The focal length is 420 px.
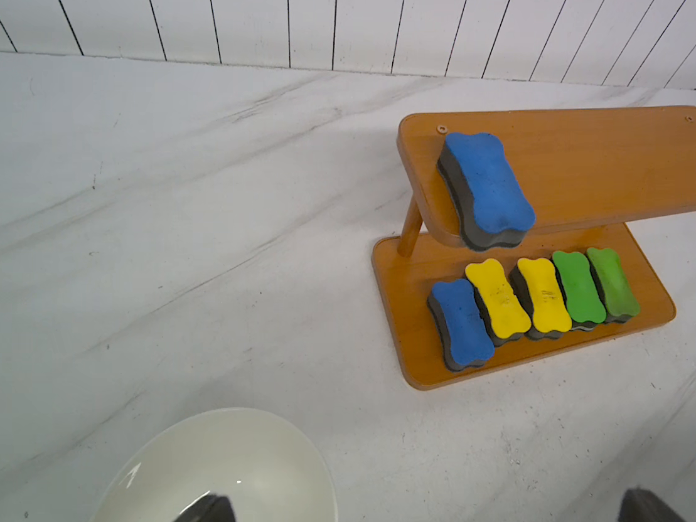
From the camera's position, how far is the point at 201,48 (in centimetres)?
48.9

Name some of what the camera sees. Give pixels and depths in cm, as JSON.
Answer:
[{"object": "orange shelf", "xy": [607, 165], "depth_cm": 27.4}, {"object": "white bowl", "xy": [260, 479], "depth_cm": 27.7}]

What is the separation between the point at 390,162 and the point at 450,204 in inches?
8.76

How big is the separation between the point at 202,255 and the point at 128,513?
185mm

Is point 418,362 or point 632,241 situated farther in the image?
point 632,241

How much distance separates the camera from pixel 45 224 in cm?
37.6

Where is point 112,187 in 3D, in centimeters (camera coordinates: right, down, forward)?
(-19.7, -5.9, 40.1)

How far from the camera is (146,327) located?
339 mm

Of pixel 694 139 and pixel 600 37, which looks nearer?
pixel 694 139

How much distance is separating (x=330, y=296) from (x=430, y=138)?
0.156 m

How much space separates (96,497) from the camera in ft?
0.932

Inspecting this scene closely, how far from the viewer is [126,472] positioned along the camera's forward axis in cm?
23.4

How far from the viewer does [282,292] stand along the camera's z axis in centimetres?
36.3

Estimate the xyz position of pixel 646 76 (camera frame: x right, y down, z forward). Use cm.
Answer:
(48.6, -28.1, 62.4)

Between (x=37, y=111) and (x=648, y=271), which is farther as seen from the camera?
(x=37, y=111)

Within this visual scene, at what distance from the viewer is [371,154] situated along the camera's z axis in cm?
45.7

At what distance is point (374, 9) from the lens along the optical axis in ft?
1.588

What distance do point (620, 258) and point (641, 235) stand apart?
10.0cm
